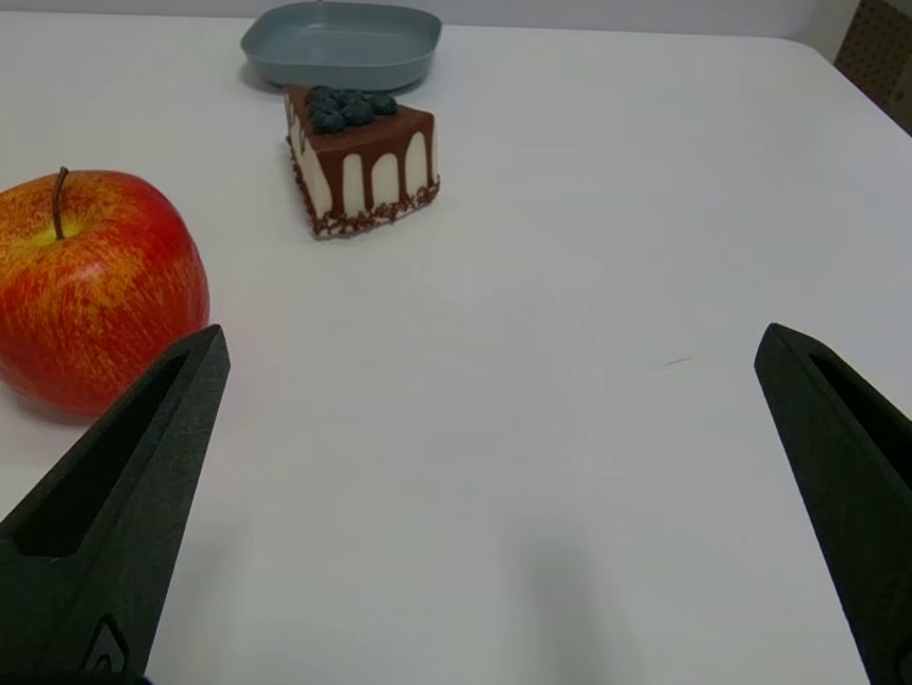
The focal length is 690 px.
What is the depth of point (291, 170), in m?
0.38
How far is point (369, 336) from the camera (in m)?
0.28
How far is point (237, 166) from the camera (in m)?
0.38
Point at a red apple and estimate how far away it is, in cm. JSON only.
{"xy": [72, 267], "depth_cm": 20.1}
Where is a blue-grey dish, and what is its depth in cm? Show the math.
Pixel: (356, 46)
Edges: (242, 39), (432, 51)
Apparent size = sqrt((432 - 242)**2 + (51 - 39)**2) = 190 px
Actual size ~ 13.4 cm
Depth = focal length * actual size / apparent size = 690 * 13.4 / 190 = 48.7 cm
